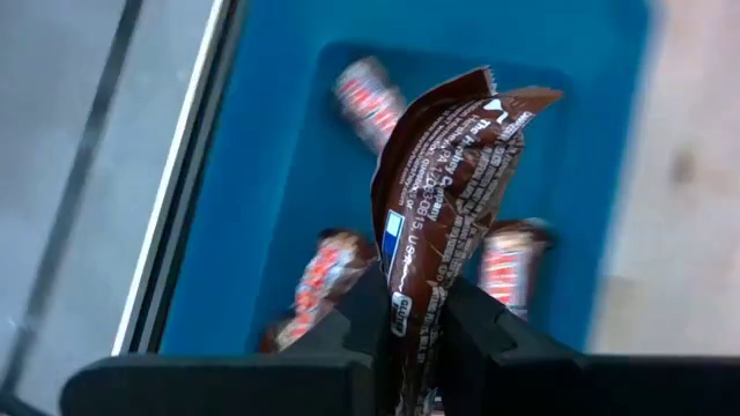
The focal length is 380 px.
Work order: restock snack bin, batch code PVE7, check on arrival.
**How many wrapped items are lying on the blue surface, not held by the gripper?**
Three wrapped items are lying on the blue surface.

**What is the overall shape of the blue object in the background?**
Rectangular with rounded corners

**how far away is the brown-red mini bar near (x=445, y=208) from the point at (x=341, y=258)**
13.9 centimeters

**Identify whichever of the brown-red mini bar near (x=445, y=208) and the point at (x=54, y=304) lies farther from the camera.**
the point at (x=54, y=304)

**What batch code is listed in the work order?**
The batch code listed is PVE7.

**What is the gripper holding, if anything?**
The gripper is holding a brown candy wrapper with white printed text.

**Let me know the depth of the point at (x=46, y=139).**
120.3 centimeters

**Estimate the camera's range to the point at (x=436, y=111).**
8.7 centimeters

